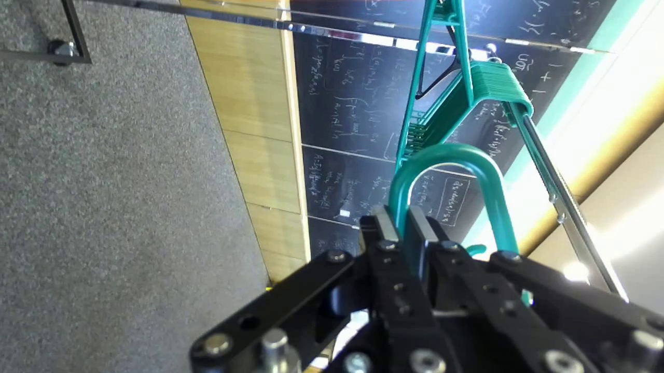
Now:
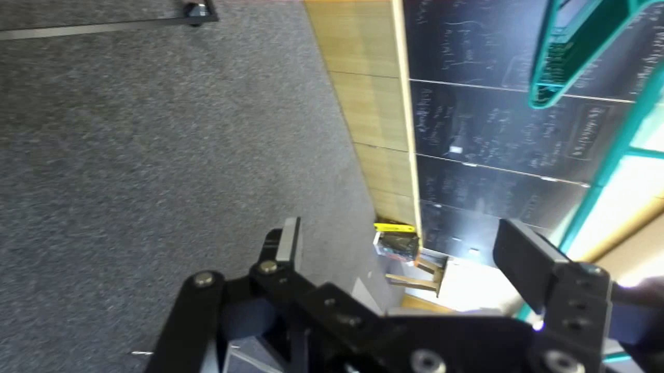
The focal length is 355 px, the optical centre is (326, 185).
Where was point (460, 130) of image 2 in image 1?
[348, 195]
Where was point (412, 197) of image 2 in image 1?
[304, 259]
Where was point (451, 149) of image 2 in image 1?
[341, 213]
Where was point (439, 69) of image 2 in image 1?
[330, 137]
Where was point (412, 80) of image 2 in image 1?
[304, 145]
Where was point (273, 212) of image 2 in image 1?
[143, 280]
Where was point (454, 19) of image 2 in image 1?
[342, 94]
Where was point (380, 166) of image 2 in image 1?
[273, 228]
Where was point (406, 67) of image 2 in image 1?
[299, 132]
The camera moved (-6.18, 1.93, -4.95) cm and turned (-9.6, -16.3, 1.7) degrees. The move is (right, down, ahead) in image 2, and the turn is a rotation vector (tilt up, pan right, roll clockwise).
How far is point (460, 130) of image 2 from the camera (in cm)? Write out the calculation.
In image 1: (348, 195)
Lens distortion: small
Corrected for the turn = (348, 195) rotated by (9.6, 16.3, -1.7) degrees = (455, 131)
Disparity in x = 455 - 460 = -5 px, too small to triangulate
Depth ≈ 308.2 cm
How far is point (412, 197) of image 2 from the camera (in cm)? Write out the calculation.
In image 1: (304, 259)
Lens distortion: small
Corrected for the turn = (304, 259) rotated by (9.6, 16.3, -1.7) degrees = (407, 198)
Disparity in x = 407 - 412 = -5 px, too small to triangulate
Depth ≈ 448.2 cm
